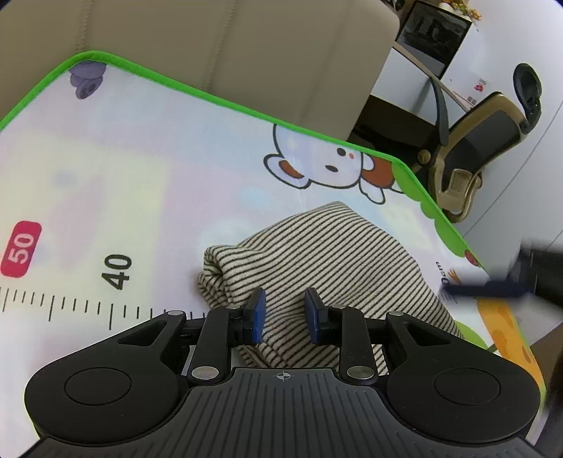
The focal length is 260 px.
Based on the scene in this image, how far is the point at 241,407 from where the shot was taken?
5.0 centimetres

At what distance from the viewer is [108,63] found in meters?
0.203

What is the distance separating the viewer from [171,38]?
0.227 m

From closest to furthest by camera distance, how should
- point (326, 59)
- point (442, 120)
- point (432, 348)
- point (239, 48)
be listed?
point (432, 348)
point (239, 48)
point (326, 59)
point (442, 120)

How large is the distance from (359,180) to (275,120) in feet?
0.514

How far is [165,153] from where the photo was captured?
25.8cm

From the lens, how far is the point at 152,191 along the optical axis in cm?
22.8

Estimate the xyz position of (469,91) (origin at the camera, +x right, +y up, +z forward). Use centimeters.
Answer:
(88.2, 66.3, 87.8)

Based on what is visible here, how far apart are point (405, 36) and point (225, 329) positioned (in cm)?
141.2

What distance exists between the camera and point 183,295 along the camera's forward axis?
0.181 m

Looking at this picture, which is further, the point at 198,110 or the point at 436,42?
the point at 436,42

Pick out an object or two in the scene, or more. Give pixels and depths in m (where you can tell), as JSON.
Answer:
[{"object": "beige padded backrest", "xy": [218, 53], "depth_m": 0.275}, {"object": "striped garment", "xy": [327, 268]}, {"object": "cartoon-printed mat", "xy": [141, 183], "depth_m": 0.227}]

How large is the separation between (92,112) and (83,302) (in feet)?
0.681

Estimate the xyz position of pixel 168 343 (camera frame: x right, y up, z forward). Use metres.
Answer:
(-0.035, -0.034, 0.071)

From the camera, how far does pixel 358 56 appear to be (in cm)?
38.1

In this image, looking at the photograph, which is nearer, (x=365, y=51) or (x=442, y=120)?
(x=365, y=51)

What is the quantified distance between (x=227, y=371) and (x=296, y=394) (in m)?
0.020

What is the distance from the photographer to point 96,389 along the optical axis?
4.5 cm
